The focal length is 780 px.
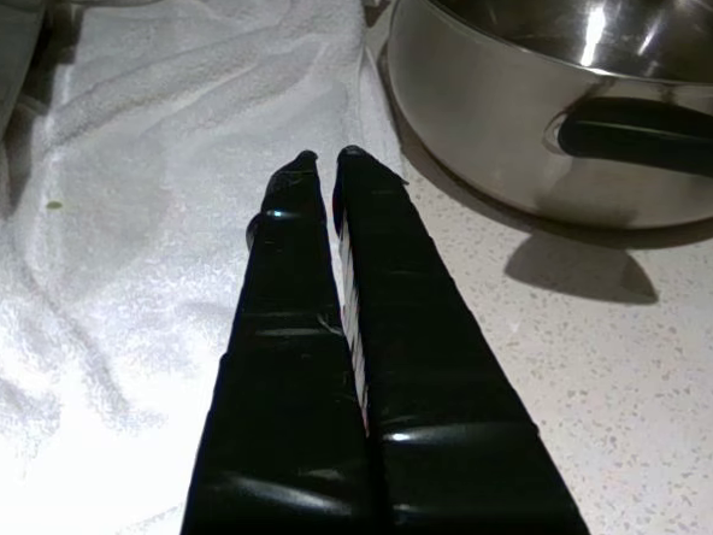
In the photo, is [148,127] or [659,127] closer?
[659,127]

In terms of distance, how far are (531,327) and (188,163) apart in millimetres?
184

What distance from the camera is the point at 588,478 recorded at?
0.965 feet

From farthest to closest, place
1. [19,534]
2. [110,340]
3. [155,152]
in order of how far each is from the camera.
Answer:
[155,152] → [110,340] → [19,534]

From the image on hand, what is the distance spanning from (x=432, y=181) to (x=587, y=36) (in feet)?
0.47

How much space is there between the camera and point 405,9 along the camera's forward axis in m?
0.36

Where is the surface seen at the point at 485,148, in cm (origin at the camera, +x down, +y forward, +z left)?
(-5.4, 35.2, -5.7)

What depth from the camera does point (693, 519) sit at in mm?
287

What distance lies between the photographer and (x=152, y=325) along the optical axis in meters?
0.32

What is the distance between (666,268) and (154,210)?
0.24 meters

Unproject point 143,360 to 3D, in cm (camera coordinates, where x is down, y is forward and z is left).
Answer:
(3.7, 31.0, 8.6)

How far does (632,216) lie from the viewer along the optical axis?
0.35m

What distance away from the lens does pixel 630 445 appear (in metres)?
0.30

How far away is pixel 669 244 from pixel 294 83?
0.687 ft

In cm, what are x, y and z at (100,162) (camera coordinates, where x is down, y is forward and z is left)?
(-5.4, 38.2, 13.0)

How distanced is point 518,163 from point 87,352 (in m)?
0.20

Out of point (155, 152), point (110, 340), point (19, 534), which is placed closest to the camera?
point (19, 534)

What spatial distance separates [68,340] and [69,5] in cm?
26.1

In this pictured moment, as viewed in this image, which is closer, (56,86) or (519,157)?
(519,157)

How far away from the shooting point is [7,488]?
27.0 cm

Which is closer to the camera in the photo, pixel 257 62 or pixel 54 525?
pixel 54 525

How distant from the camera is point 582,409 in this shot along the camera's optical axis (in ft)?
1.03

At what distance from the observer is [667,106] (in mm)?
284
